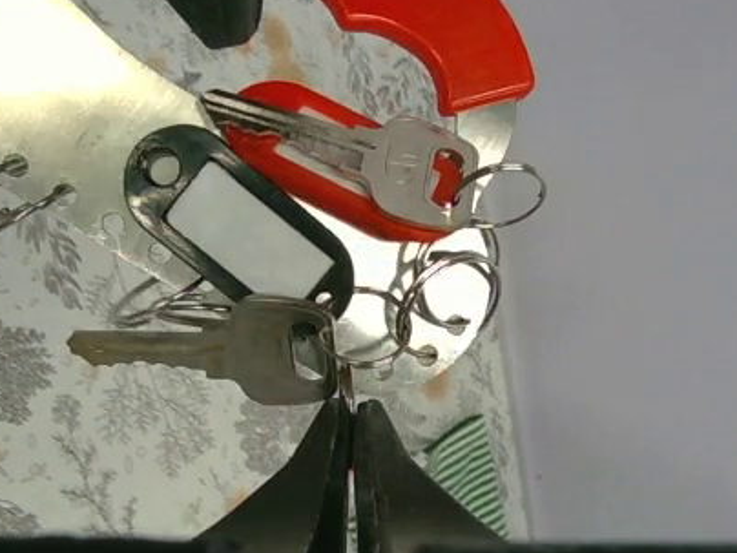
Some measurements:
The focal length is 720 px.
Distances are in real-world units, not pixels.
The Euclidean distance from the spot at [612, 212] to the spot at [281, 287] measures 612 mm.
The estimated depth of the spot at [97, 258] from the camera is 446 mm.
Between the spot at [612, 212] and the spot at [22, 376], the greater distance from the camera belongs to the spot at [612, 212].
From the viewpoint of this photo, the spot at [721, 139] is 617 mm away.
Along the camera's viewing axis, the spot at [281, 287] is 133 mm out.
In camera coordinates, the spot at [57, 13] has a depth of 126 mm.
